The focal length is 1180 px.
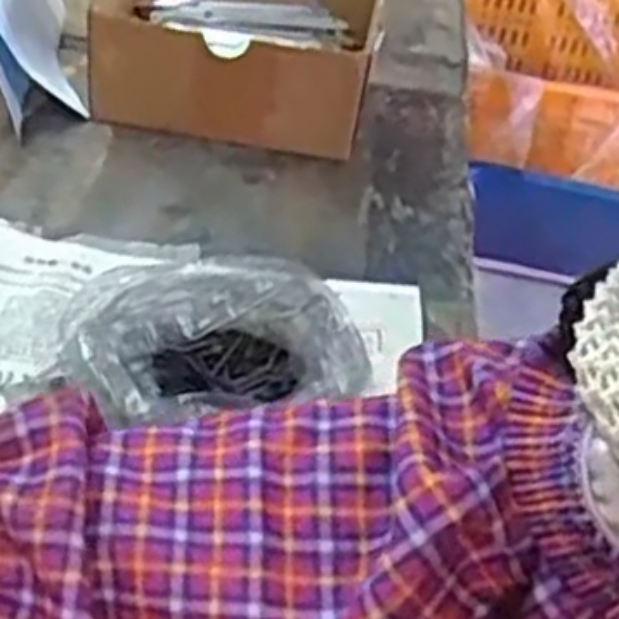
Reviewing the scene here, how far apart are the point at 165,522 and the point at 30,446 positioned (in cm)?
4.5

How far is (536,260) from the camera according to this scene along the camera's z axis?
2.960ft

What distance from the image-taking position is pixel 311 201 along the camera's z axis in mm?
641

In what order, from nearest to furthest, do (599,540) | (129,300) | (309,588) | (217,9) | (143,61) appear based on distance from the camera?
(599,540)
(309,588)
(129,300)
(143,61)
(217,9)

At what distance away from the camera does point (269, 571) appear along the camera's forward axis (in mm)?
334

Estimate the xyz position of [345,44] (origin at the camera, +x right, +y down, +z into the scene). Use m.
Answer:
(0.023, -0.166, 0.736)

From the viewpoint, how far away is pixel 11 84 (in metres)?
0.648

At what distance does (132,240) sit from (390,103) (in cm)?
22.1

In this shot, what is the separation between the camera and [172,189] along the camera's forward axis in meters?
0.625

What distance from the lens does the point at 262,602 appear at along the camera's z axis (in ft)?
1.077

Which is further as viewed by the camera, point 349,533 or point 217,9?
point 217,9

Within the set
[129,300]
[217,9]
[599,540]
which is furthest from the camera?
[217,9]

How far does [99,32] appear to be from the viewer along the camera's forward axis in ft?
2.027

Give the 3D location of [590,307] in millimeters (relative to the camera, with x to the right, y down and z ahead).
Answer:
(73, -1, 316)

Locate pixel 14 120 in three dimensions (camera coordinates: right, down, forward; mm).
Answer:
(-167, -107, 656)

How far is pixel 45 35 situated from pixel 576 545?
0.519 meters

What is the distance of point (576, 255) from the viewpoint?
0.913 metres

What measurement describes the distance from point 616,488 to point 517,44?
3.517 ft

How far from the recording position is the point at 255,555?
13.13 inches

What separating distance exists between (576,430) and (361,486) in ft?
0.221

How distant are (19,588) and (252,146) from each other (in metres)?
0.394

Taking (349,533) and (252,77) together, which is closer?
(349,533)

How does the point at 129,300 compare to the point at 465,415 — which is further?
the point at 129,300
